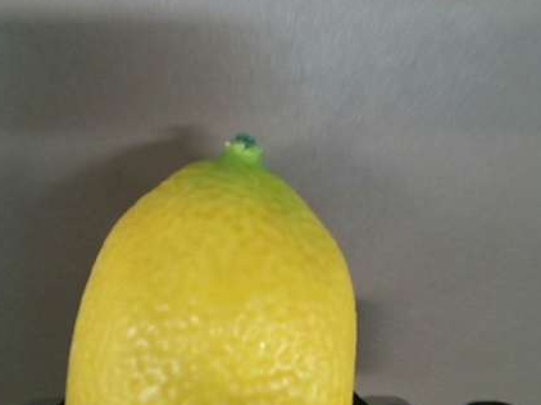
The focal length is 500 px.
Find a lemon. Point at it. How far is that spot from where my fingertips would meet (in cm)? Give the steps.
Where the fingertips would meet: pixel (220, 359), depth ≈ 16.4 cm
Lemon: pixel (212, 365), depth ≈ 8.5 cm
Forward = object depth - fingertip depth = 8.5 - 16.4 = -7.9 cm
Right of the fingertips ≈ 0.4 cm
Down from the fingertips ≈ -2.8 cm
Total distance = √(forward² + right² + down²) = √((-7.9)² + 0.4² + (-2.8)²) = 8.4 cm
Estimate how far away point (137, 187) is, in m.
0.149
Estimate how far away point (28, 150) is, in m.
0.142
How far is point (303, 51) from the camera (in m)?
0.144
